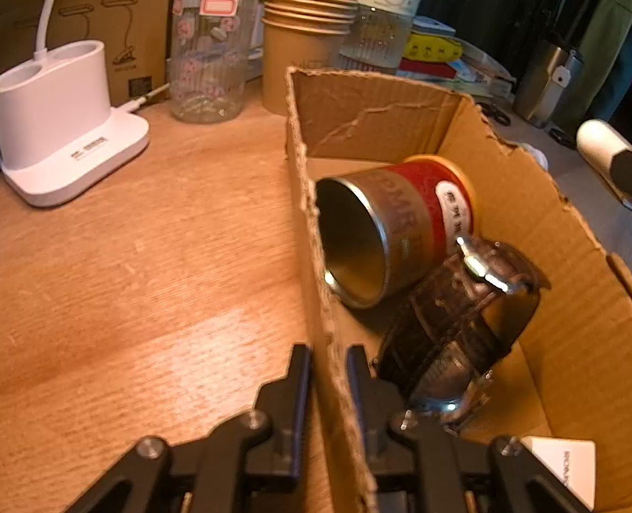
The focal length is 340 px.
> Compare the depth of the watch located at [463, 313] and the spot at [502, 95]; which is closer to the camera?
The watch located at [463, 313]
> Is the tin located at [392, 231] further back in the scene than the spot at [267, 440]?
Yes
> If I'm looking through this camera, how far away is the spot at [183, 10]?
About 6.7 inches
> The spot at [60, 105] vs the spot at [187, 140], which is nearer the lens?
The spot at [60, 105]
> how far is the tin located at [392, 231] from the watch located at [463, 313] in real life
About 1.6 inches
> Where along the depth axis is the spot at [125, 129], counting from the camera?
About 7.8 inches
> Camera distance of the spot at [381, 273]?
About 4.7 inches
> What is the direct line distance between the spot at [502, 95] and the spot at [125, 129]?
About 24.1 inches
